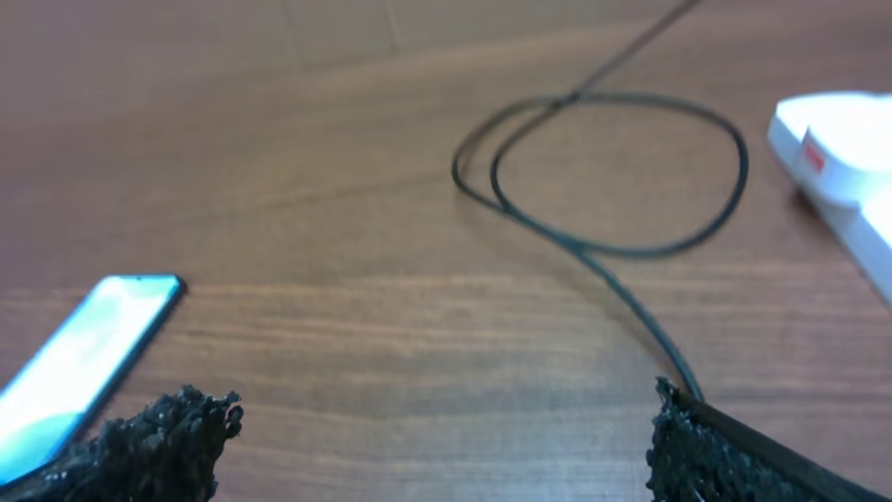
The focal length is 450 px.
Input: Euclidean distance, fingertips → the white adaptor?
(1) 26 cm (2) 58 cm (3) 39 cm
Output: 1
